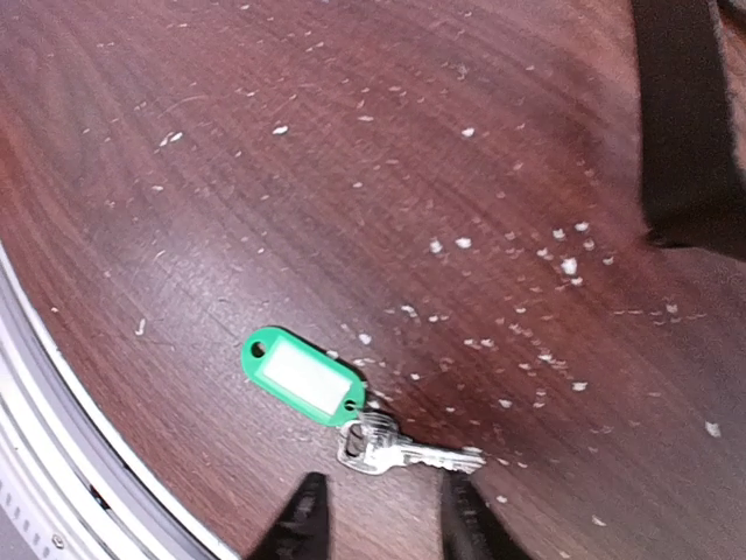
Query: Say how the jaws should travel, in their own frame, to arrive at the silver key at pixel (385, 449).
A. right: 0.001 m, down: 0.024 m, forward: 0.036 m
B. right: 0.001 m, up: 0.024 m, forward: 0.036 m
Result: A.
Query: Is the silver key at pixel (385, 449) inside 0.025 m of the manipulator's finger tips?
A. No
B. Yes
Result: A.
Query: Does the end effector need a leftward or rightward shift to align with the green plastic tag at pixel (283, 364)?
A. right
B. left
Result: B.
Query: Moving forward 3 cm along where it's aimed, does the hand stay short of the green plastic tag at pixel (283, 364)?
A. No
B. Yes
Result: B.
